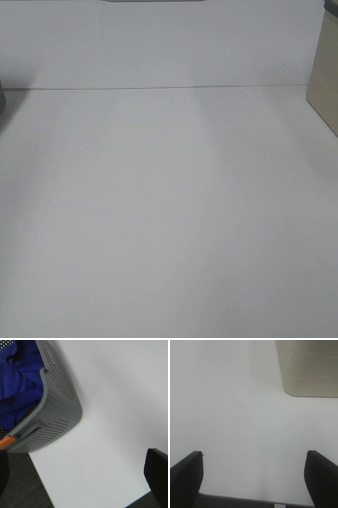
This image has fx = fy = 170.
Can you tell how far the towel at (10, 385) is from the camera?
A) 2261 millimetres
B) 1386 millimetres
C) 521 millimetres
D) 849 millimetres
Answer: C
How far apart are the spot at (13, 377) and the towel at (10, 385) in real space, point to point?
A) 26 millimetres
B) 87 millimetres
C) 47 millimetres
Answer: A
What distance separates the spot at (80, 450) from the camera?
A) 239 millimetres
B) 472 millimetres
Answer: B
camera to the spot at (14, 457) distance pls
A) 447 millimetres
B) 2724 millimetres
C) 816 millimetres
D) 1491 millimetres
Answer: D
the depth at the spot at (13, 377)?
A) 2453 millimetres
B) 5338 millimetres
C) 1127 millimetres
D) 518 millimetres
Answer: D
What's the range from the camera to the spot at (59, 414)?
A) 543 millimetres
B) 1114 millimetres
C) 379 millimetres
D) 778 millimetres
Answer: C
